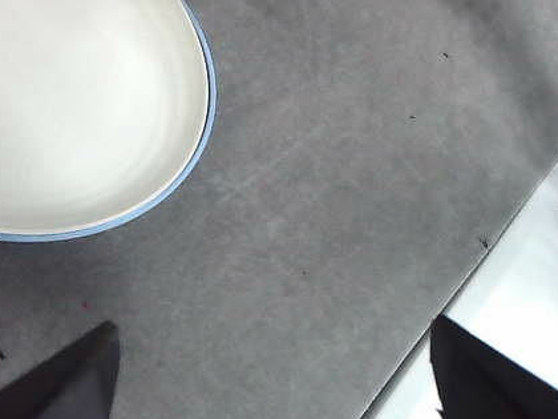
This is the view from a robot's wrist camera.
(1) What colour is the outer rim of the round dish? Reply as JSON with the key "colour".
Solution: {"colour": "blue"}
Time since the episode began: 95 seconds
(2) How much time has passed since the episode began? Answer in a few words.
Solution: 95 seconds
(3) The point at (432, 289) vs the white plate near (16, 57): is the first one nearer the camera?
Solution: Nope
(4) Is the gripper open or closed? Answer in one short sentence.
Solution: The gripper is open, with its two fingers well apart.
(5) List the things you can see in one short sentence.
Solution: There is a round white dish with a blue rim, a grey surface with a few dark specks, a white area at the lower right, and two dark gripper fingers.
